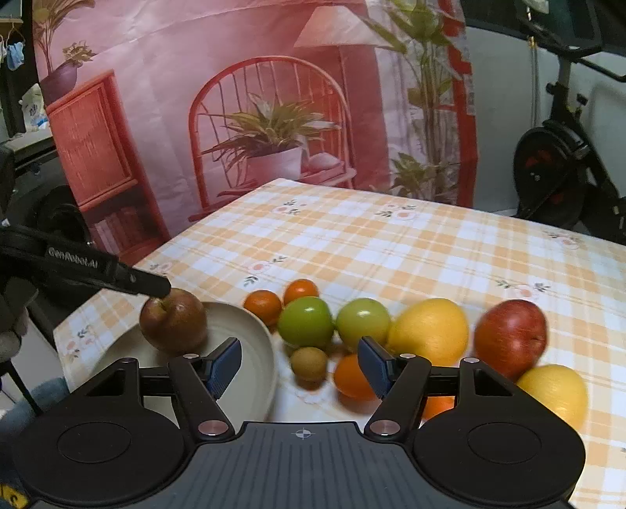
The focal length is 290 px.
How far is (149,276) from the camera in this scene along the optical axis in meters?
0.21

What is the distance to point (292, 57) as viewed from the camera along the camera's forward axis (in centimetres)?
56.2

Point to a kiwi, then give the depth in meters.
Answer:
(309, 363), 0.213 meters

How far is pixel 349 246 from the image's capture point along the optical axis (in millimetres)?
377

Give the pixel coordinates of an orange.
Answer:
(354, 378)

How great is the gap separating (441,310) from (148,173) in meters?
0.68

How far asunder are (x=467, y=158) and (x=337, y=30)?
60.1cm

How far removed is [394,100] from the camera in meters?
0.69

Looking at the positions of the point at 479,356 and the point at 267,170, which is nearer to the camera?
the point at 479,356

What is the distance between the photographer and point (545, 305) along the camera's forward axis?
218 mm

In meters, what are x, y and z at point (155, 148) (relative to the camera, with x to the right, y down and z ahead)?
(-0.341, -0.294, 0.584)

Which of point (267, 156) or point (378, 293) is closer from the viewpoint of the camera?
point (378, 293)

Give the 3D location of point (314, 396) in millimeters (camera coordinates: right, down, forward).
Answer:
(11, 94, 210)

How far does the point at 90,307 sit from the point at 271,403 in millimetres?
372

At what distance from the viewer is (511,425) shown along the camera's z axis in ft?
0.15

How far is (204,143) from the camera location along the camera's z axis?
0.62 meters

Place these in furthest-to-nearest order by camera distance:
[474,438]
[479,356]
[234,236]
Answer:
[234,236] > [479,356] > [474,438]

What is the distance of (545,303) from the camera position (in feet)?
0.72

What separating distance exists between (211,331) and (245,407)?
102mm
